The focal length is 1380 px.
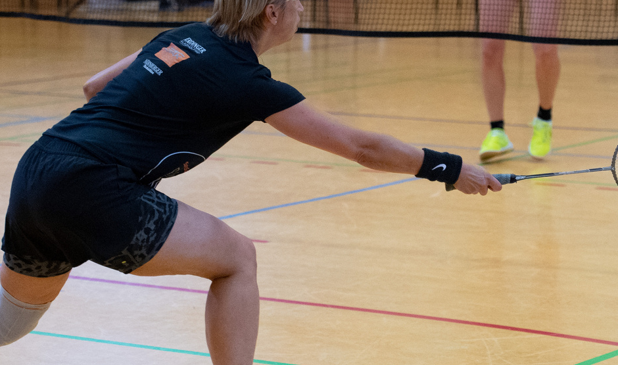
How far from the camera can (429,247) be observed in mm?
5369

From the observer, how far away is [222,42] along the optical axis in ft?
10.7

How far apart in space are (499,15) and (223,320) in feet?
13.3

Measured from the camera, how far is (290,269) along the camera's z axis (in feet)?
16.8

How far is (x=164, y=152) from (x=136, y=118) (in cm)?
10

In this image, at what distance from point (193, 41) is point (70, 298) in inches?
69.7

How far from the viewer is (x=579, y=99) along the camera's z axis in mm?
9060

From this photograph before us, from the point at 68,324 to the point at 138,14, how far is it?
32.9 feet

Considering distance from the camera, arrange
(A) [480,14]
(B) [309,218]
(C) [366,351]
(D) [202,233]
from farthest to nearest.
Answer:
(A) [480,14], (B) [309,218], (C) [366,351], (D) [202,233]

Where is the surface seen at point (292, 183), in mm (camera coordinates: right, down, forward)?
(-76, 6, 6616)

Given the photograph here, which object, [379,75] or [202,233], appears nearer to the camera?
[202,233]

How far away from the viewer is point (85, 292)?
16.0ft

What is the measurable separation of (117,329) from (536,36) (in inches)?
126

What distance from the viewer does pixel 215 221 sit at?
3318 millimetres

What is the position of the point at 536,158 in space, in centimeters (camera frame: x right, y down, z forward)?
(118, -12, 705)

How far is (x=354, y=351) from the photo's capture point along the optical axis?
4173mm

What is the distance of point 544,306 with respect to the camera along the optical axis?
459 centimetres

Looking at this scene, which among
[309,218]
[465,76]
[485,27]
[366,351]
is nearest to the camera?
[366,351]

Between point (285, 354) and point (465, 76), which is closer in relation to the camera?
point (285, 354)

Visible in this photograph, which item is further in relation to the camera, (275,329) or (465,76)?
(465,76)

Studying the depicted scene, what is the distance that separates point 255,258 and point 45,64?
7.94 meters

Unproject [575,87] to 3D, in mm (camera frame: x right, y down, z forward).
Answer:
(1895, -676, 9667)

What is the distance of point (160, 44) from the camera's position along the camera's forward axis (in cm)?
332
